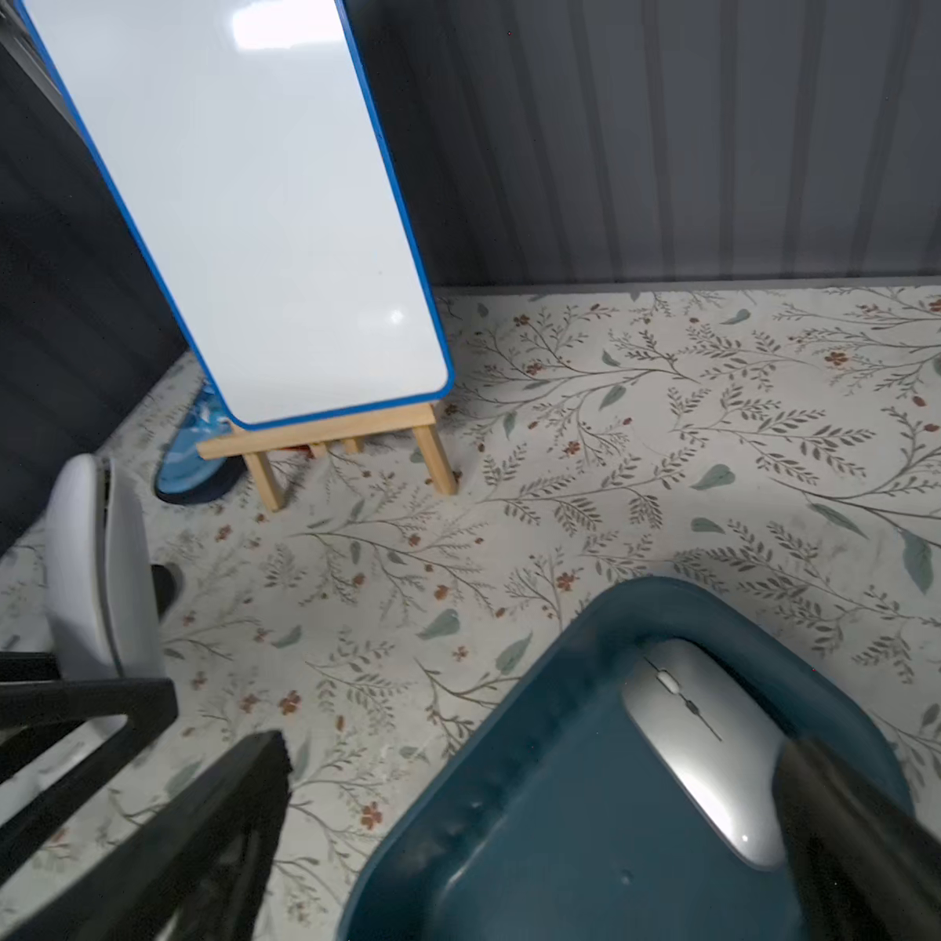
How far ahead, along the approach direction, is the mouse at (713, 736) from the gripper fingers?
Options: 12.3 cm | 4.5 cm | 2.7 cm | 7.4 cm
12.3 cm
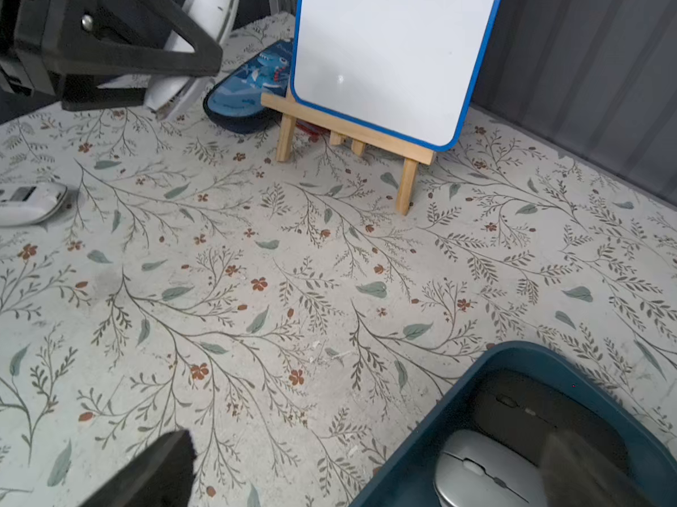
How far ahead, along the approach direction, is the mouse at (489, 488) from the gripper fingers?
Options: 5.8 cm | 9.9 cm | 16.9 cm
9.9 cm
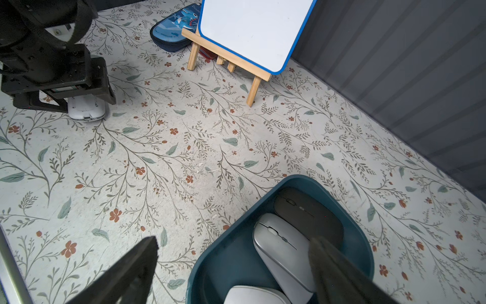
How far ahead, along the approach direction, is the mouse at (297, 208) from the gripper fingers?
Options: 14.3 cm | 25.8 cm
14.3 cm
